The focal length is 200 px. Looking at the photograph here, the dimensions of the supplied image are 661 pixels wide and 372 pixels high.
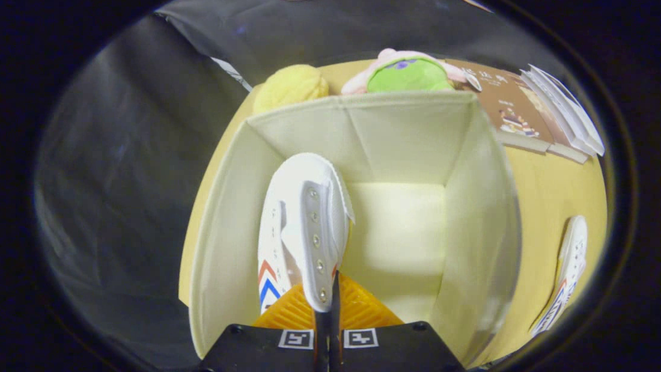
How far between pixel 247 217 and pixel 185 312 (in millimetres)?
662

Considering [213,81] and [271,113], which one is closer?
[271,113]

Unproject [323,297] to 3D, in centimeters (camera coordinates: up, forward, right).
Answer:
(-7.0, 9.1, -0.4)

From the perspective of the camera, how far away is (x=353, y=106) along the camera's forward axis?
0.133 meters

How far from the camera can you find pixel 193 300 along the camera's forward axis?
98 millimetres

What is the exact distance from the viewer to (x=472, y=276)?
4.20 inches

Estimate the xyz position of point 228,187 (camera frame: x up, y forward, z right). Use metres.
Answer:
(0.000, 0.143, -0.082)

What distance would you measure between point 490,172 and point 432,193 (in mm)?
136

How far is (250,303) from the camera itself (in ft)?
0.479

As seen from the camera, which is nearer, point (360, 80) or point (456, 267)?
point (456, 267)

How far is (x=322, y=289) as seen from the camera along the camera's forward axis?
9.5 cm

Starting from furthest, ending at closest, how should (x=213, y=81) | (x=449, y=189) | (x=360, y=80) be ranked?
1. (x=213, y=81)
2. (x=360, y=80)
3. (x=449, y=189)

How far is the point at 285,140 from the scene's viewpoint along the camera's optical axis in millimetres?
187

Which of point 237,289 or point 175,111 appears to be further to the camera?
point 175,111

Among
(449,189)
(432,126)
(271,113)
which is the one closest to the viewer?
(432,126)

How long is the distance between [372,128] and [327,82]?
1.250ft

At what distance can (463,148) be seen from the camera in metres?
0.142

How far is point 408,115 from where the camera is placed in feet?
0.423

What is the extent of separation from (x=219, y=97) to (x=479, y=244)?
80.1 cm

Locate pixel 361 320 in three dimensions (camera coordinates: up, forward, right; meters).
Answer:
(-0.076, 0.076, 0.016)

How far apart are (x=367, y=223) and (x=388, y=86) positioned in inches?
9.02

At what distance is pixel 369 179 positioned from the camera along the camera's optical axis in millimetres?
256

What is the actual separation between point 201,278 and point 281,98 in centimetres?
33.4
